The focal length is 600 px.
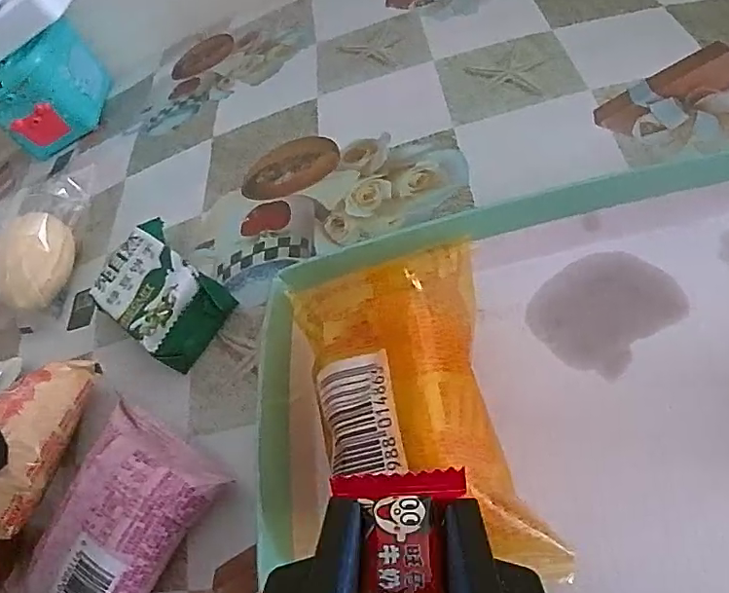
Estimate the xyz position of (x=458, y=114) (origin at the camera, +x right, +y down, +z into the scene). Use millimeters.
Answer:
(44, -87, 275)

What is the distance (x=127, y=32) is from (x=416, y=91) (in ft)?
0.901

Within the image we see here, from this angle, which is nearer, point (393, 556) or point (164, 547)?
point (393, 556)

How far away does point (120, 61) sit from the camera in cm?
44.4

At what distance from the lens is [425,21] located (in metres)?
0.330

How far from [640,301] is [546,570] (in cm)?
9.9

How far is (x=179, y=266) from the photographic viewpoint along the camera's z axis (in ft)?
0.811

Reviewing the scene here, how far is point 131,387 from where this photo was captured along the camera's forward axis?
26.0 centimetres

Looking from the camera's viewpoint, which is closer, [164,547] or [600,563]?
[600,563]

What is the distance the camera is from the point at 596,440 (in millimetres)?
173

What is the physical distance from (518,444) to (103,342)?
0.686ft

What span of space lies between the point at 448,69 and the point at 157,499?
0.804ft

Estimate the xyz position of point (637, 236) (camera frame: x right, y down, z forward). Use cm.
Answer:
(10.0, -2.4, 20.4)

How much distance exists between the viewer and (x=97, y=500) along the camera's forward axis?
191 millimetres

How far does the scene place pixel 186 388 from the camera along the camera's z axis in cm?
24.7

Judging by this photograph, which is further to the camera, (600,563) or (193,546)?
(193,546)

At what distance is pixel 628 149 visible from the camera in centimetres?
22.9

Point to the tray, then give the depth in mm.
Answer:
(677, 188), 190 mm
